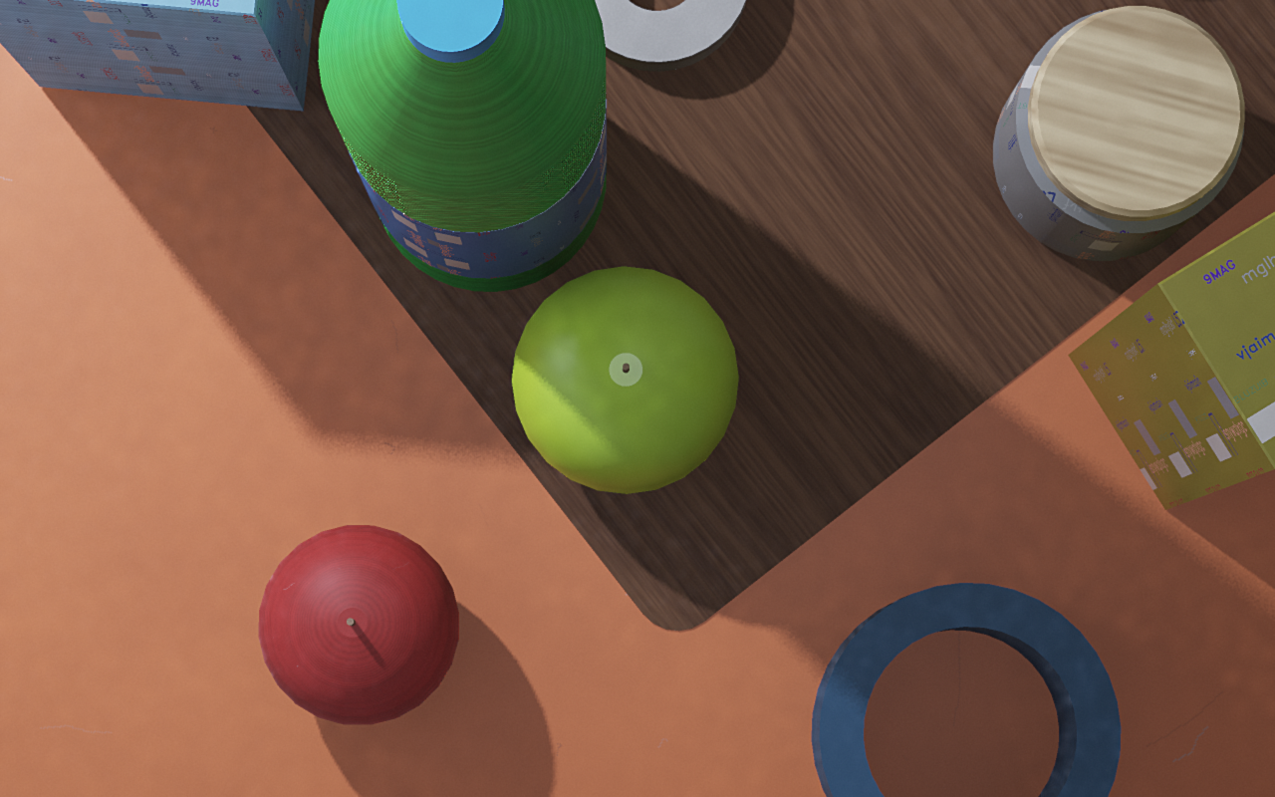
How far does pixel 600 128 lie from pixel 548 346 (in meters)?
0.126

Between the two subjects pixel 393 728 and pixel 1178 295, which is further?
pixel 393 728

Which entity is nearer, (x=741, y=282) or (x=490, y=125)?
(x=490, y=125)

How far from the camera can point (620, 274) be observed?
3.950ft

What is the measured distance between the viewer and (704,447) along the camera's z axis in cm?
120.2

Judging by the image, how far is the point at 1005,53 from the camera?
1270 millimetres

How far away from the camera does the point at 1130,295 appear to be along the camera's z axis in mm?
1262

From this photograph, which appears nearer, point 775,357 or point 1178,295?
point 1178,295

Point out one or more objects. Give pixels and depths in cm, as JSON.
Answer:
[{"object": "jar", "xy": [1119, 132], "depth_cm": 116.8}]

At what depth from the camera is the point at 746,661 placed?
124.8cm

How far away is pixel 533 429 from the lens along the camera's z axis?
120.2 cm

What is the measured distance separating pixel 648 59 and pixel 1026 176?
151 mm

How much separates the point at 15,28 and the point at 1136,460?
43.6 centimetres

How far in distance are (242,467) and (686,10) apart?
23.7 centimetres

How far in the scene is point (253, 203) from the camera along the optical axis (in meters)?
1.263

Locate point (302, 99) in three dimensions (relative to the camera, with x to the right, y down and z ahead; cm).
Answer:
(-12.5, -11.2, 125.6)

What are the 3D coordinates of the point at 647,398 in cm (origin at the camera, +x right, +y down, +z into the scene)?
(0.4, 0.0, 118.2)

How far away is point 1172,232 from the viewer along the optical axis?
1.225m
